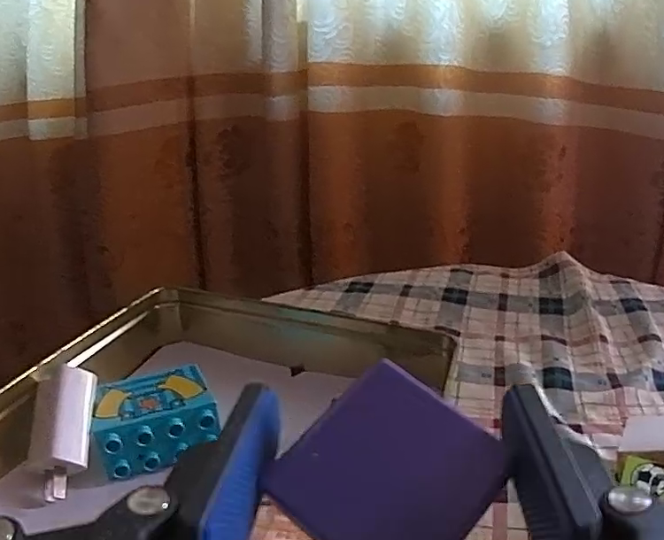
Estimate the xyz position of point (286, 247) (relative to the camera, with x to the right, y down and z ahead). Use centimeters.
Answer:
(-6.5, -3.2, 77.0)

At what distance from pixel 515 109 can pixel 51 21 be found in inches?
28.66

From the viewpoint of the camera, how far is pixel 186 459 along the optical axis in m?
0.092

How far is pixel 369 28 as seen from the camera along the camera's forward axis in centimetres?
67.9

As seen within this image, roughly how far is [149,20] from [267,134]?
0.768 ft

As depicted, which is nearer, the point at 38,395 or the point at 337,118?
the point at 38,395

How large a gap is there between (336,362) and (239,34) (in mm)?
564

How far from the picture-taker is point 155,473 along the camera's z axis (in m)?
0.243

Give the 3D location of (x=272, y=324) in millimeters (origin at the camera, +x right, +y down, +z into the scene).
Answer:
(-37, 34, 335)

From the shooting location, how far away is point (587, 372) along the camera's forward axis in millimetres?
334

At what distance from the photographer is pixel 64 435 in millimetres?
212

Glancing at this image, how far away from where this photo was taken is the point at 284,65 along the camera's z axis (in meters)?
0.683

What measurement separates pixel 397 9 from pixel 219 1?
25.4 cm

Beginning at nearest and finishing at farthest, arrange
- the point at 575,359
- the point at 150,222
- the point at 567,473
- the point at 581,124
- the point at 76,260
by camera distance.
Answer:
the point at 567,473 → the point at 575,359 → the point at 581,124 → the point at 150,222 → the point at 76,260

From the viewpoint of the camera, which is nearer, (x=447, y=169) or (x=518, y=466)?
(x=518, y=466)

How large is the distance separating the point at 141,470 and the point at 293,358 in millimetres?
124

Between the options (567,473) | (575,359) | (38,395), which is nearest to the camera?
(567,473)

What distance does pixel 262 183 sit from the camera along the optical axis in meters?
0.758

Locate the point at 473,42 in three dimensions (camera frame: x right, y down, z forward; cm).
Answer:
(18.0, -30.0, 64.8)

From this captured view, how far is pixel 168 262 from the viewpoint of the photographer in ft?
2.558

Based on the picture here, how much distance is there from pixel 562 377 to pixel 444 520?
271 mm

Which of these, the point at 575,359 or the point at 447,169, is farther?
the point at 447,169

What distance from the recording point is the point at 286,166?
0.729 metres
